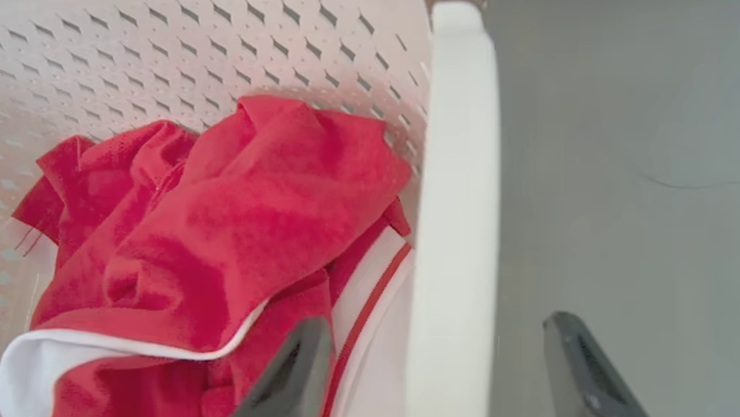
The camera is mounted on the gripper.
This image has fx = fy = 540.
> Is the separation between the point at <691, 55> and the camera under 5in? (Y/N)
N
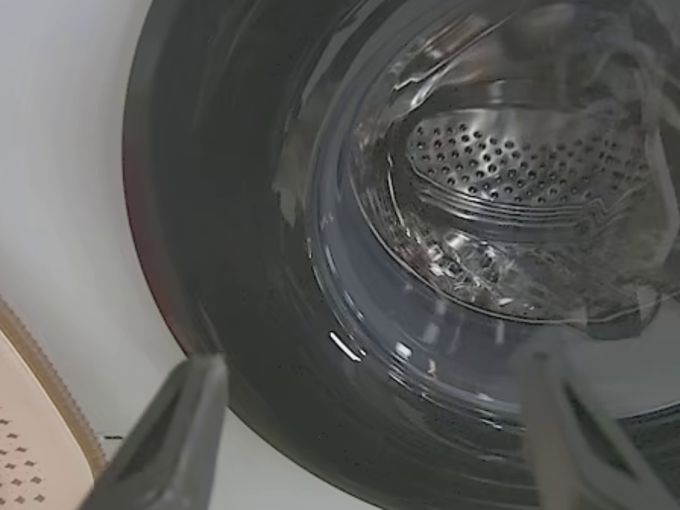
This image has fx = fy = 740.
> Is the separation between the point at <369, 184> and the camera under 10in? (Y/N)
N
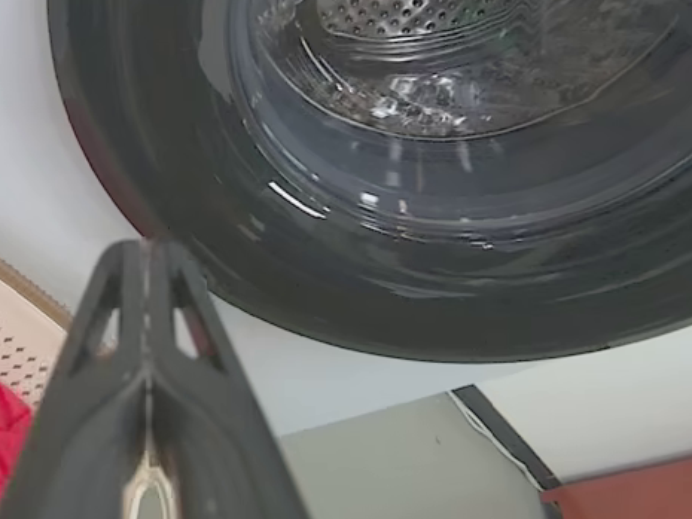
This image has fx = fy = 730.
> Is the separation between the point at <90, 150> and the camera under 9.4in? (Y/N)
N
